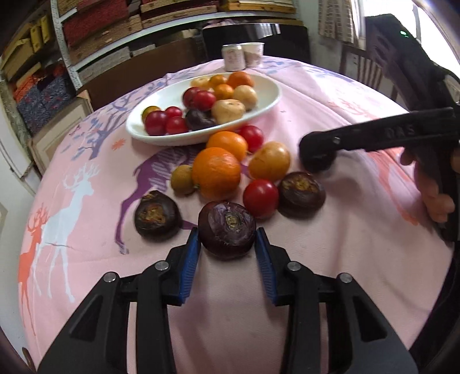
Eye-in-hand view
Q1. Suppose a pointer is wrongly resting on the dark purple fruit at pixel (x=157, y=216) instead of the red tomato at pixel (x=261, y=195). To fix it, should it slide right or left in the picture?
A1. right

Q2. Which side of the dark purple fruit at pixel (x=157, y=216) do I nudge, left or right, so it ends up closer to the middle of the image?
A2. left

